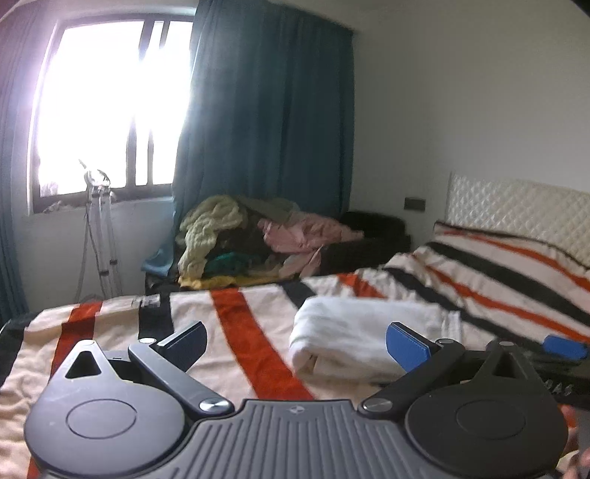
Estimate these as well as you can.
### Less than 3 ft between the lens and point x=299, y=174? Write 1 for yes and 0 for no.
0

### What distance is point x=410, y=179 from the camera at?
5.9 ft.

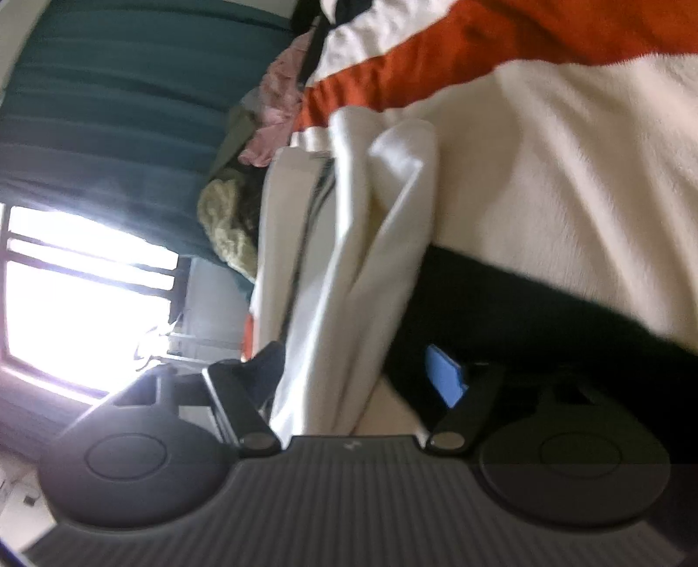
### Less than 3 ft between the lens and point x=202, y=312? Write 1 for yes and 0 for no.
0

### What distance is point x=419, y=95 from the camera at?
0.7 ft.

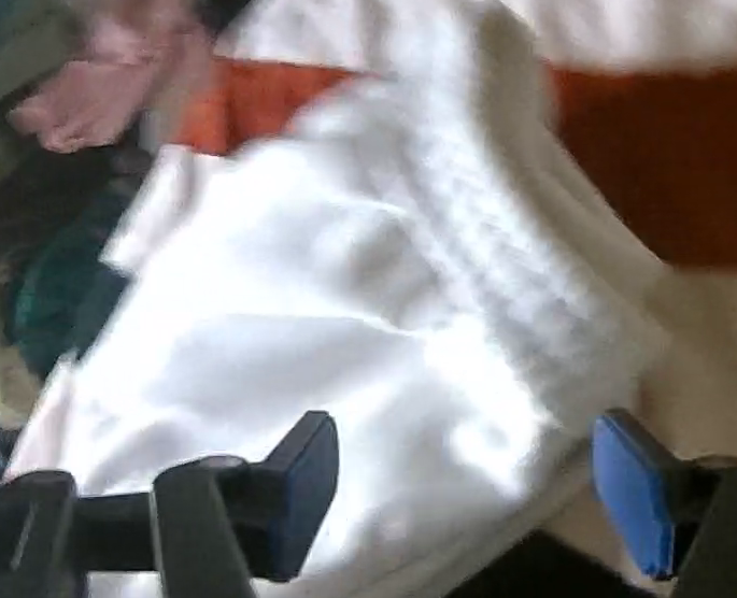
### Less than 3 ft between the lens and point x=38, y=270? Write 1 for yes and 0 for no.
0

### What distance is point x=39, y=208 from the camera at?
4.2 ft.

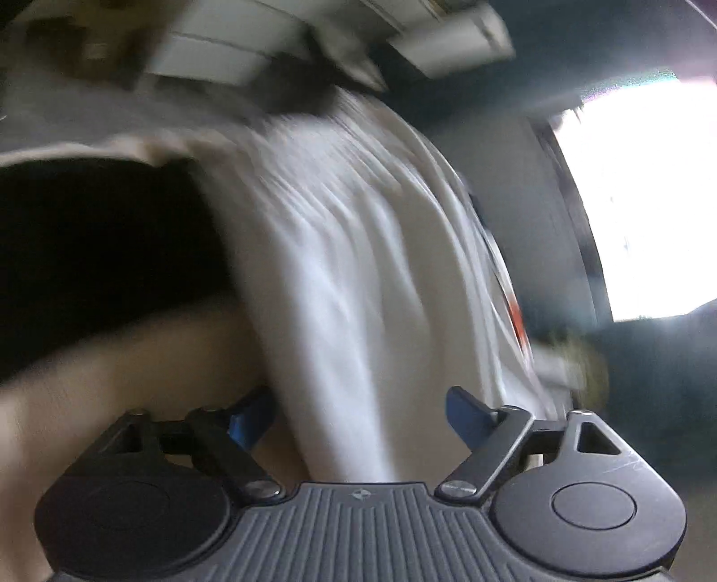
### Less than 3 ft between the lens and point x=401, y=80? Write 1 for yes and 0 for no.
0

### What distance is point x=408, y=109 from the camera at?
5.1 ft.

